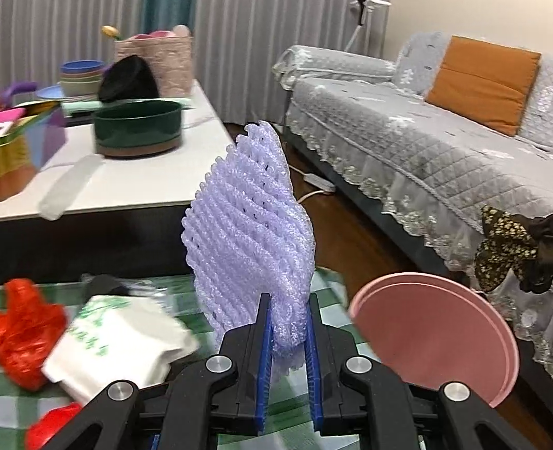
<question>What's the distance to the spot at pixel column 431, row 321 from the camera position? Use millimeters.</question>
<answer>470 mm</answer>
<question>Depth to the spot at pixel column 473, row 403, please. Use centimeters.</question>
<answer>5.3 cm</answer>
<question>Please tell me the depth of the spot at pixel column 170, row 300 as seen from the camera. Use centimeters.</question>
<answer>33.0 cm</answer>
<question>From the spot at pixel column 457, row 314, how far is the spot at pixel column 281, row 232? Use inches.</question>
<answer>17.4 in</answer>
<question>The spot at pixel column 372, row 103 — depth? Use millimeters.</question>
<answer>1056 mm</answer>
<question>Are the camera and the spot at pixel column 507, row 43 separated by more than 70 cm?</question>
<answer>yes</answer>
